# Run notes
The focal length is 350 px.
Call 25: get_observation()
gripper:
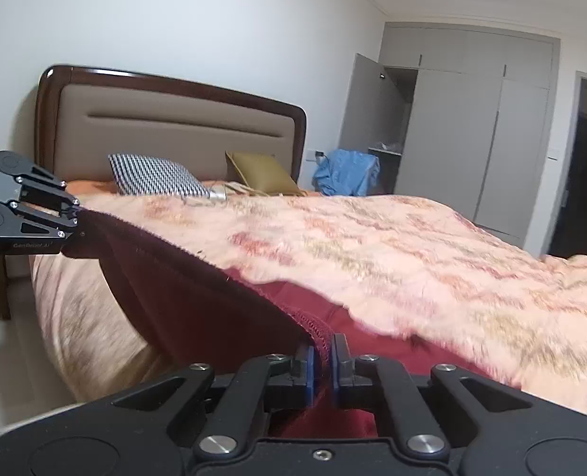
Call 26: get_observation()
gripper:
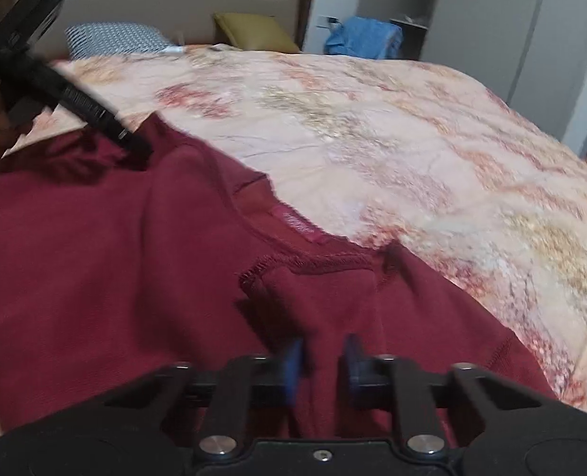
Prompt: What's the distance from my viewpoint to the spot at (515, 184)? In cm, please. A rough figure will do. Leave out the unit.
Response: 49

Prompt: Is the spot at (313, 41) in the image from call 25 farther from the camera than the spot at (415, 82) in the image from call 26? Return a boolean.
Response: True

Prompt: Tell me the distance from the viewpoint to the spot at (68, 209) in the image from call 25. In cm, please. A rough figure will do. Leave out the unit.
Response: 28

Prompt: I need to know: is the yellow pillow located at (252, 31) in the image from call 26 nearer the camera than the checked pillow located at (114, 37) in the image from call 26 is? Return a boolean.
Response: False

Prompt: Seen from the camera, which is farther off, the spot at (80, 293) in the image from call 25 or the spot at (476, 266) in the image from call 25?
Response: spot at (476, 266) in the image from call 25

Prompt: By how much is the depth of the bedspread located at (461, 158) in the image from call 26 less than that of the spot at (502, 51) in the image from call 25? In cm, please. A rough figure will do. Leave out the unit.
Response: 191

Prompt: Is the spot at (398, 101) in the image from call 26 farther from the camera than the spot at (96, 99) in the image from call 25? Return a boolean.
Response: False

